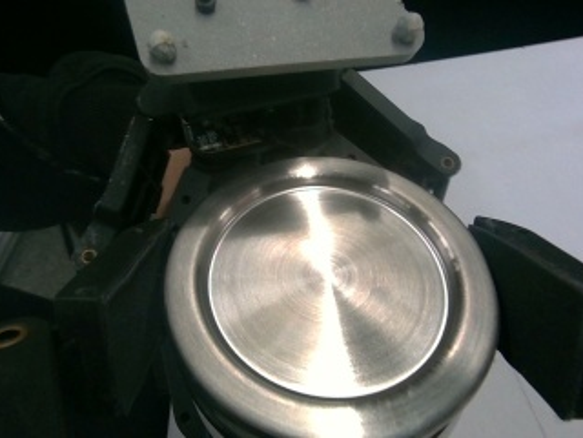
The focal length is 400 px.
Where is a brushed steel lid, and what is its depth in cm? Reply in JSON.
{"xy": [330, 294], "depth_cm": 7.9}
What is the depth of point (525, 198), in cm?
30.5
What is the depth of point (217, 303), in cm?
7.8
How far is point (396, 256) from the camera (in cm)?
8.3
